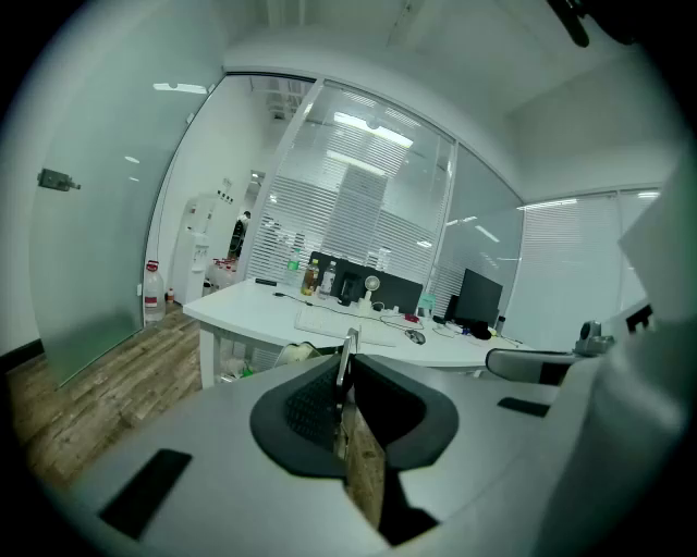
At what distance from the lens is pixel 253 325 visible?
0.415 metres

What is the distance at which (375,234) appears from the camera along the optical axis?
109.0cm

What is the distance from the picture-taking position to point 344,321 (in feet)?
2.257

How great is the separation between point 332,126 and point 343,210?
66.0cm

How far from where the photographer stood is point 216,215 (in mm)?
1964

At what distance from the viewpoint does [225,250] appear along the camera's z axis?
2.523 meters

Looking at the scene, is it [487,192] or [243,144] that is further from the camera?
[243,144]

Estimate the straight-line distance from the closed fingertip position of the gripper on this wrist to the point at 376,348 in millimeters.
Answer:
458

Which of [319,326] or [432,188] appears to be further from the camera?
[432,188]

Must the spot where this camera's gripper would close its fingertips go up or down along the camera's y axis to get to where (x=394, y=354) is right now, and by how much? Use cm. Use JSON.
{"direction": "down", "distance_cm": 20.4}

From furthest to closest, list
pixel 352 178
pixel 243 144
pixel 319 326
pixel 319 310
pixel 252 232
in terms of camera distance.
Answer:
1. pixel 243 144
2. pixel 352 178
3. pixel 252 232
4. pixel 319 310
5. pixel 319 326

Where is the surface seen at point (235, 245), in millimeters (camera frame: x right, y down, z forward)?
(-2287, -636, 2947)

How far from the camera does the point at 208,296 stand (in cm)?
46.4

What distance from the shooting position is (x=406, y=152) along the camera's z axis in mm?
1059

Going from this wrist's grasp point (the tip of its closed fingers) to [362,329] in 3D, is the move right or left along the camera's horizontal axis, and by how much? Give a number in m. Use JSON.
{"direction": "right", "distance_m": 0.049}

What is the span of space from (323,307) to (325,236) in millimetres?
469

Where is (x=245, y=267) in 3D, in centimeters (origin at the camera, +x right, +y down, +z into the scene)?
(-62.4, -5.7, 90.7)

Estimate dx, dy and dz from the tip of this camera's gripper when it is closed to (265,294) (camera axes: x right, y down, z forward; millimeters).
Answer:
(-381, 27, 583)

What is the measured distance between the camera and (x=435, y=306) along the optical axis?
1179mm

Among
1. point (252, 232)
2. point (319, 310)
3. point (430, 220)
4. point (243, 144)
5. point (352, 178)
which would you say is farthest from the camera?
point (243, 144)

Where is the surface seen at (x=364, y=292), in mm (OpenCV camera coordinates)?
(101, 98, 1024)

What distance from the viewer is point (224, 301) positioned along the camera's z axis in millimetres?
478

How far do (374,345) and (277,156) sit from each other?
3.866 ft

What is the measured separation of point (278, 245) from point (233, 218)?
7.895 ft

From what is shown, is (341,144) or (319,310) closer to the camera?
(319,310)

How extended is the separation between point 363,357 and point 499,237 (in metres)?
1.945

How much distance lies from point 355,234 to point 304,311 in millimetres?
633
